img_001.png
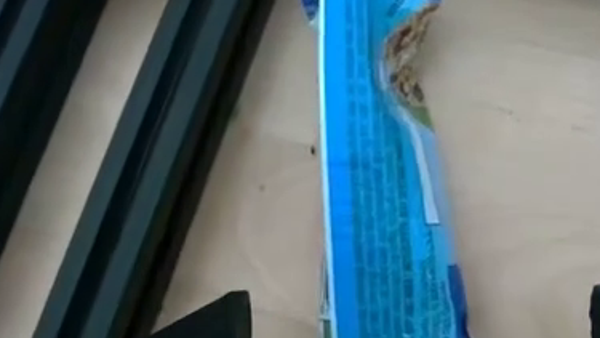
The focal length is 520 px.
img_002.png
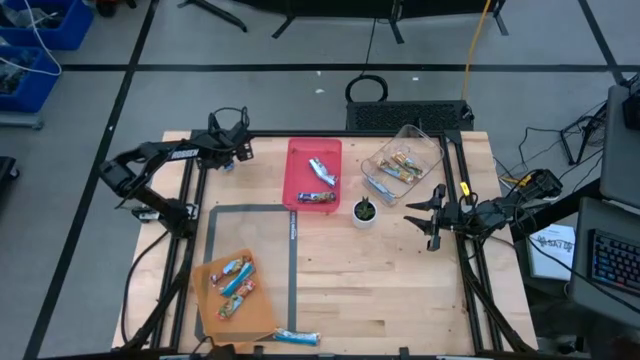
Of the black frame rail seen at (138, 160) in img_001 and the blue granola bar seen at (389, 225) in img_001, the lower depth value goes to the blue granola bar.
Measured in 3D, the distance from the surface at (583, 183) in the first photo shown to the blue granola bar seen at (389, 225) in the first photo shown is 5.7 cm.
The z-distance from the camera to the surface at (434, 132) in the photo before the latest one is 14.0 cm.
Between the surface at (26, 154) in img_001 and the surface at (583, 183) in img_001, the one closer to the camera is the surface at (583, 183) in img_001.
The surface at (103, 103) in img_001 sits 17.2 cm from the camera.
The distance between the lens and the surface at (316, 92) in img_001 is 15.4 cm.
